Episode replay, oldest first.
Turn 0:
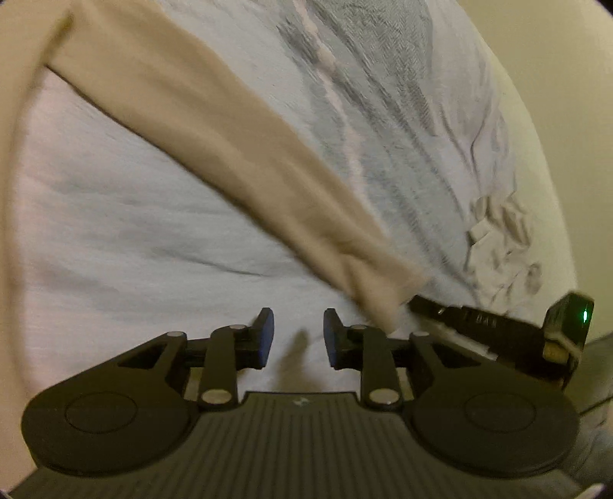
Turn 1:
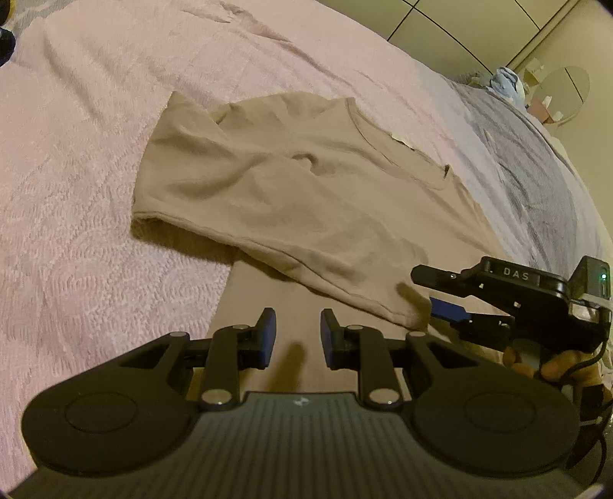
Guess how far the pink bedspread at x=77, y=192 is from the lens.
About 0.15 m.
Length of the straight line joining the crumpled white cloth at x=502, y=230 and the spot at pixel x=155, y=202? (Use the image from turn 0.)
Approximately 0.59 m.
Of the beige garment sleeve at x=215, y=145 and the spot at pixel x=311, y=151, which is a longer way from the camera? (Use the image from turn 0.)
It would be the spot at pixel x=311, y=151.
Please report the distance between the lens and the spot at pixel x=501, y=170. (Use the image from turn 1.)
0.61 m from the camera.
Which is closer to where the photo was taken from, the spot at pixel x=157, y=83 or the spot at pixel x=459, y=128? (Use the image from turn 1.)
That's the spot at pixel x=157, y=83.
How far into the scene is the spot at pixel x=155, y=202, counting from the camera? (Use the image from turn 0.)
The camera is 0.16 m from the spot at pixel x=155, y=202.
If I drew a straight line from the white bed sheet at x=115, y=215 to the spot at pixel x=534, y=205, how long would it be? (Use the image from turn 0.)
Somewhere around 0.78 m.
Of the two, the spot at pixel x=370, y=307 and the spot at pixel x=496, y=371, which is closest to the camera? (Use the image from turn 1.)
The spot at pixel x=496, y=371, I think.
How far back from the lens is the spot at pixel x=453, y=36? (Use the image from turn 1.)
1.23 m or so.
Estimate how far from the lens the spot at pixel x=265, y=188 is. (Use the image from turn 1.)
Approximately 0.21 m.
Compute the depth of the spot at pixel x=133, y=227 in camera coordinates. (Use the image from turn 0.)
Roughly 0.15 m from the viewpoint.
